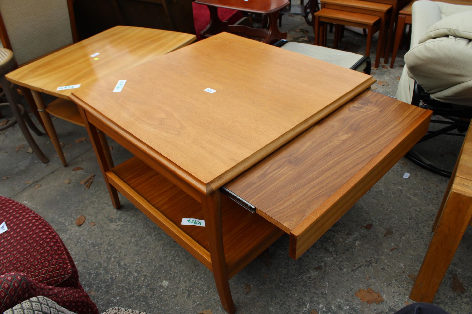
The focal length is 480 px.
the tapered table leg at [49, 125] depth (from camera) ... 2.0m
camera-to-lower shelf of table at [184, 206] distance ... 1.6m
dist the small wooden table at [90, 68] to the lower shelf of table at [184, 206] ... 0.7m
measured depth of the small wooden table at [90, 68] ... 1.9m
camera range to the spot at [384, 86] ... 2.4m
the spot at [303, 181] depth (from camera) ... 1.2m
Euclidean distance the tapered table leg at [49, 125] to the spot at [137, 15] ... 0.8m
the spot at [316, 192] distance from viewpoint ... 1.2m
